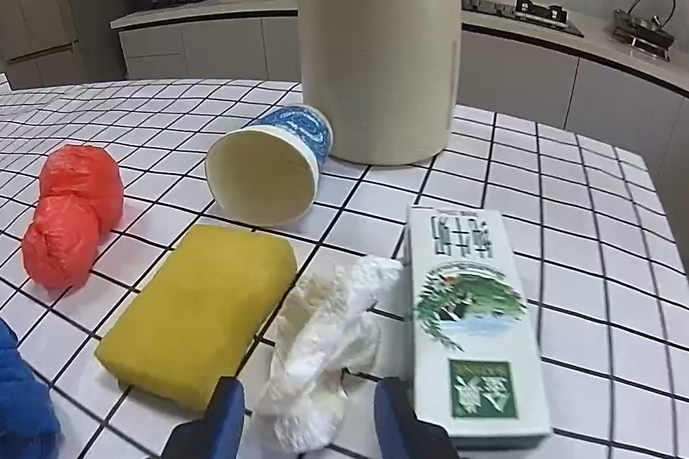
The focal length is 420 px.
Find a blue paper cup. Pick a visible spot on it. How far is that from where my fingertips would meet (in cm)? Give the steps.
Where the fingertips would meet: pixel (307, 396), depth ≈ 12.9 cm
Blue paper cup: pixel (265, 165), depth ≈ 24.7 cm
Ahead = object depth - fingertip depth = 24.7 - 12.9 = 11.8 cm
Right of the fingertips ≈ -2.4 cm
Down from the fingertips ≈ -10.6 cm
Total distance = sqrt(ahead^2 + right^2 + down^2) = sqrt(11.8^2 + (-2.4)^2 + (-10.6)^2) = 16.0 cm
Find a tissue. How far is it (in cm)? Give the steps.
Position in the image: (326, 332)
Edges: (290, 451), (347, 268)
Size in pixels = sqrt((347 - 290)^2 + (451 - 268)^2) = 192 px
Actual size ≈ 6.7 cm
Depth = focal length * actual size / size in pixels = 420 * 6.7 / 192 = 14.7 cm
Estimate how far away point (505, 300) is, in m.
0.167
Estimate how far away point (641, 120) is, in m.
1.042
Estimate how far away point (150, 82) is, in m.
0.535
